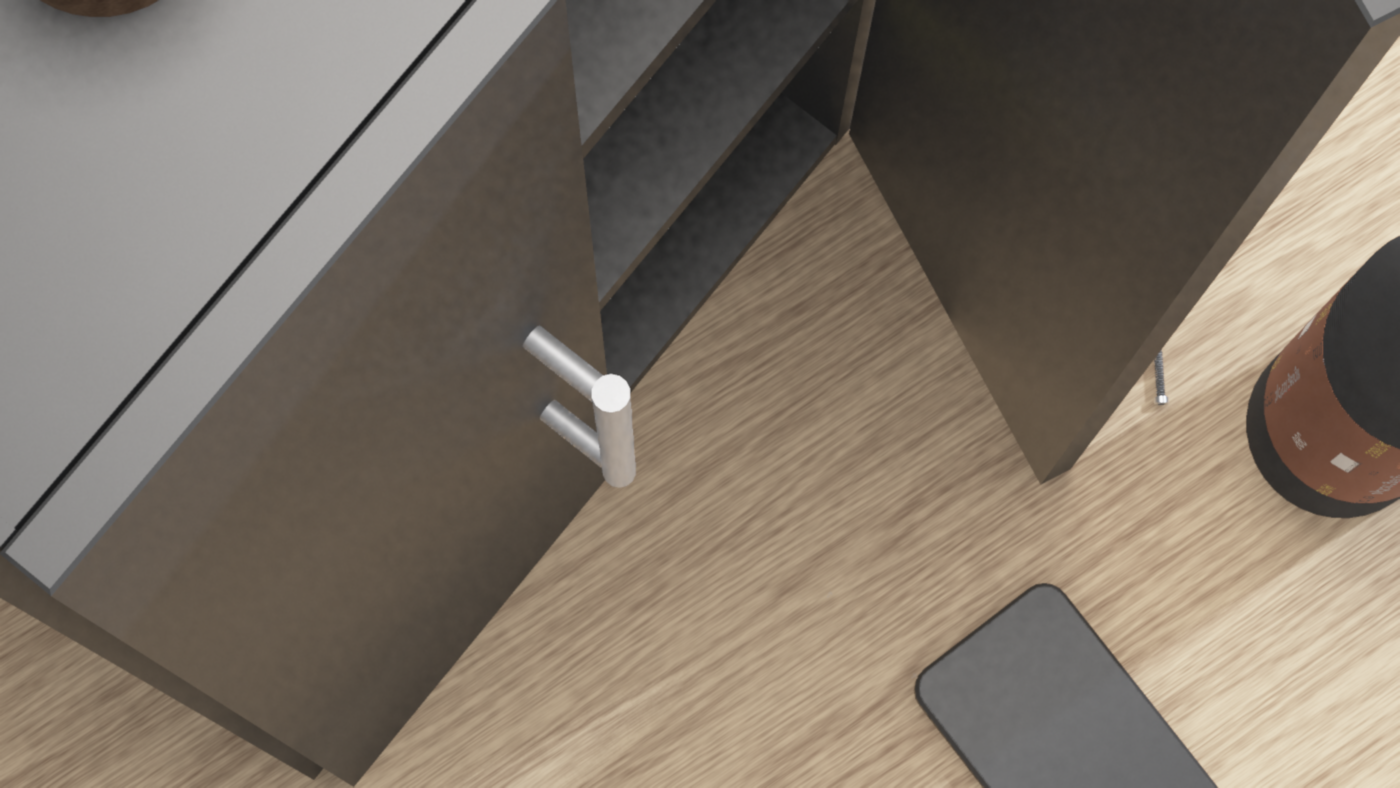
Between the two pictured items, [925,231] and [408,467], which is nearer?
[408,467]

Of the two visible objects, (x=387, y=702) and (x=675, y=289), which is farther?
(x=675, y=289)

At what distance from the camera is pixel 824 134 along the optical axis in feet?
4.098

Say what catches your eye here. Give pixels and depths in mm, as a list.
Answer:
- bolt [1160,381]: 1239 mm

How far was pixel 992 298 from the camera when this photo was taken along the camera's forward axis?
3.762 ft

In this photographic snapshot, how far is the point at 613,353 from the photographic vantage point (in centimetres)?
123.1

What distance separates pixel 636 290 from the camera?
4.055 feet

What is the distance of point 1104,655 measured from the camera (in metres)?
1.214

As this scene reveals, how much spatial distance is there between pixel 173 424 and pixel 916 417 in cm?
64.4

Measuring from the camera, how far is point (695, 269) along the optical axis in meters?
1.238

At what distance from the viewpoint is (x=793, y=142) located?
49.15 inches

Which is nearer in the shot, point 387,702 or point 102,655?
point 102,655

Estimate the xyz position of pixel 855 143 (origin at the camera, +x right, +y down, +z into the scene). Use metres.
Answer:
(0.064, -0.104, 1.256)

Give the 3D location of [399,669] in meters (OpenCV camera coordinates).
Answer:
(-0.109, 0.100, 1.099)

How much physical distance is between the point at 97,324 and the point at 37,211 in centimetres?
2.8

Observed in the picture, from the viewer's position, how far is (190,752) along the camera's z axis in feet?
3.977

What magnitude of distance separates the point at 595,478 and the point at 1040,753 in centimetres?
20.8

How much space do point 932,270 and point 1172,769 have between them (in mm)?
221
